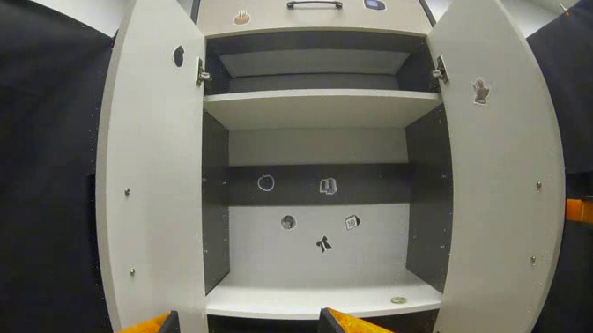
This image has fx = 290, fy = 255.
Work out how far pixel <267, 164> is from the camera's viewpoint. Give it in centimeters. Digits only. 71.9
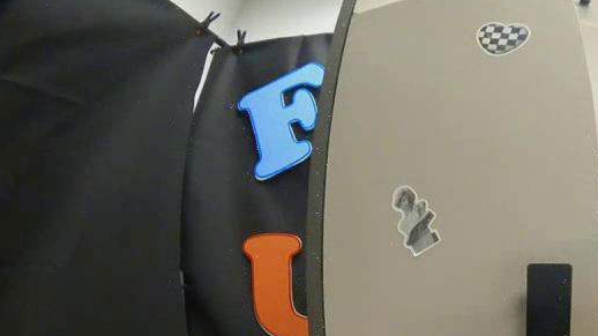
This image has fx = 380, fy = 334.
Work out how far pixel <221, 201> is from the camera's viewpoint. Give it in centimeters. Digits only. 102.0
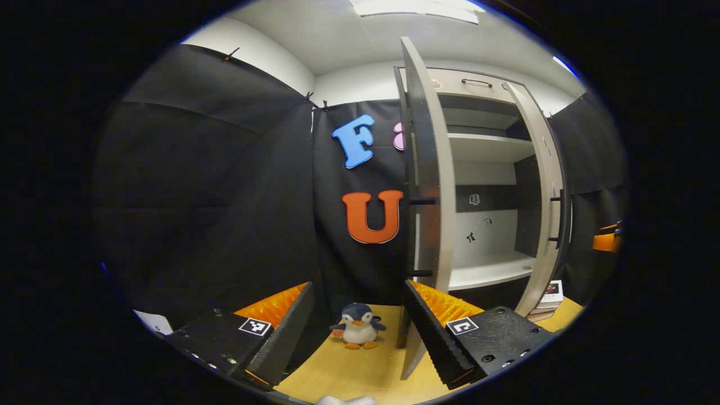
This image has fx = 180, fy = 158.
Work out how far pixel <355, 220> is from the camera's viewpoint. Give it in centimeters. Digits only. 101.0
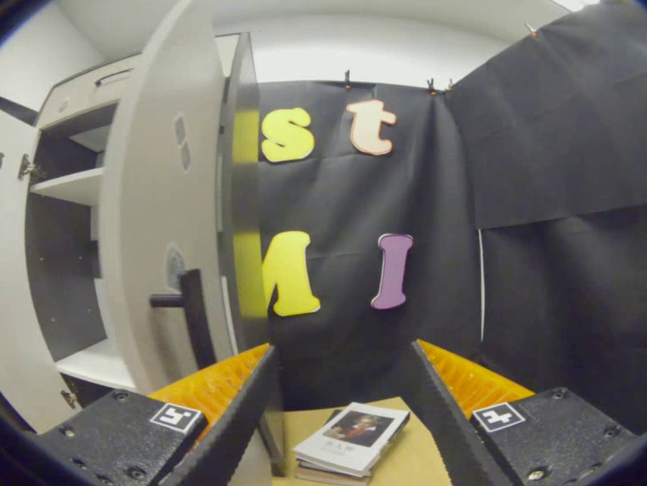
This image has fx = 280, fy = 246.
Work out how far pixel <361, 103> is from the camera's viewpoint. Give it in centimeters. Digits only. 93.8
